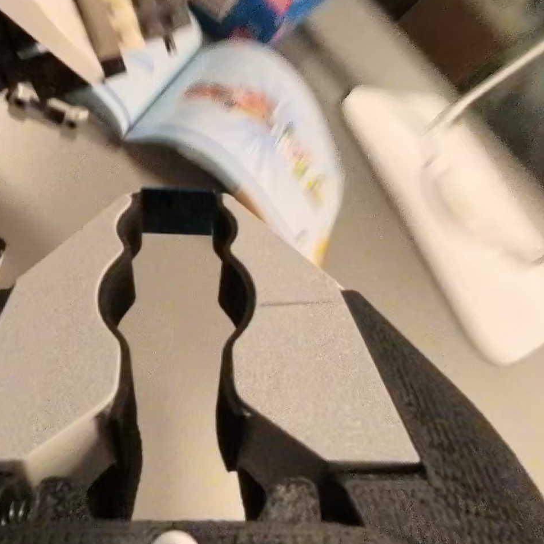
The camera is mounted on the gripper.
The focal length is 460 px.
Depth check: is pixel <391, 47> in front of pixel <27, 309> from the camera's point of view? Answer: no
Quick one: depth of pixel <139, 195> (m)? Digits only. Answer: 0.14
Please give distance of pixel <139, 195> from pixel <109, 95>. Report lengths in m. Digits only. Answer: 0.09
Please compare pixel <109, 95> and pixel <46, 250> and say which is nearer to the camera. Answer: pixel <46, 250>
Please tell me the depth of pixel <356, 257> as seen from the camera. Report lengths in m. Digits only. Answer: 0.30
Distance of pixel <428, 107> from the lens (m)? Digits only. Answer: 0.46
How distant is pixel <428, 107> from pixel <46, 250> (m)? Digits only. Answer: 0.40
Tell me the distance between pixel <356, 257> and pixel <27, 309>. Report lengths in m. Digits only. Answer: 0.23
